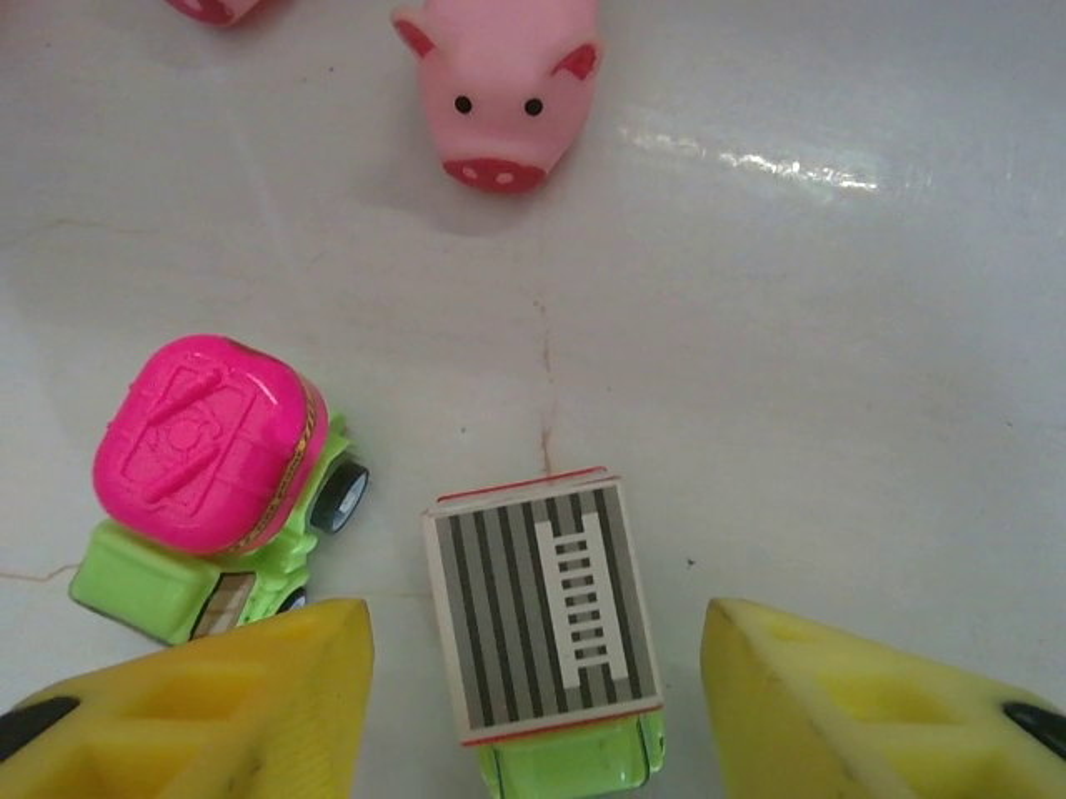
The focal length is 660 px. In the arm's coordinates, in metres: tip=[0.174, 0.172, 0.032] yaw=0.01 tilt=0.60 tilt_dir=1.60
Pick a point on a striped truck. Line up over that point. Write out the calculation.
Striped truck: at (542, 625)
Going straight down, the gripper lands at: (539, 633)
Offset right in the picture ≈ 0.001 m
Offset up in the picture ≈ 0.004 m
Picture right, in the arm's axes = (cos(yaw), sin(yaw)) = (cos(0.01), sin(0.01)) = (1.000, 0.010)
Picture up, in the arm's axes = (-sin(yaw), cos(yaw)) = (-0.010, 1.000)
Move = offset right × picture right + offset up × picture up = 0.001 × (1.000, 0.010) + 0.004 × (-0.010, 1.000) = (0.001, 0.004) m
Target = tip + move = (0.174, 0.172) + (0.001, 0.004) = (0.175, 0.176) m
Length of the move = √(0.001² + 0.004²) = 0.004 m
Already lined up (within 0.02 m)? 0.004 < 0.02, so yes
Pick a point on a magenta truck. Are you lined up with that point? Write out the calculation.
Magenta truck: at (209, 475)
Going straight down, the gripper lands at: (539, 633)
Offset right in the picture ≈ -0.043 m
Offset up in the picture ≈ 0.022 m
Picture right, in the arm's axes = (cos(yaw), sin(yaw)) = (cos(0.01), sin(0.01)) = (1.000, 0.010)
Picture up, in the arm's axes = (-sin(yaw), cos(yaw)) = (-0.010, 1.000)
Move = offset right × picture right + offset up × picture up = -0.043 × (1.000, 0.010) + 0.022 × (-0.010, 1.000) = (-0.043, 0.022) m
Target = tip + move = (0.174, 0.172) + (-0.043, 0.022) = (0.131, 0.194) m
Length of the move = √((-0.043)² + 0.022²) = 0.048 m
Lined up (within 0.02 m)? 0.048 ≥ 0.02, so no
